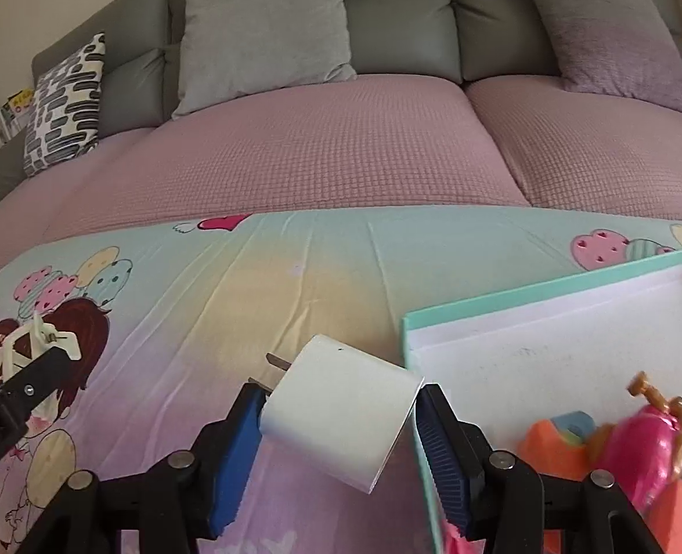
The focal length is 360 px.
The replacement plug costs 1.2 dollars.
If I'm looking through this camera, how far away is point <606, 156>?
Somewhere near 32.4 cm.
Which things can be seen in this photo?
A sofa, cushions, a patterned tablecloth, a gripper, a white plug, a cream plastic item and a box with colourful items in it.
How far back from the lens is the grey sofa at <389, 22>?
Estimated at 64.5 cm.
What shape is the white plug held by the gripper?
It is a chunky block with rounded edges.
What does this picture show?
A black gripper with blue pads holds a white plug with metal prongs over a pastel patterned tablecloth, beside a teal-rimmed box and in front of a sofa.
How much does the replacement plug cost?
1.2 dollars
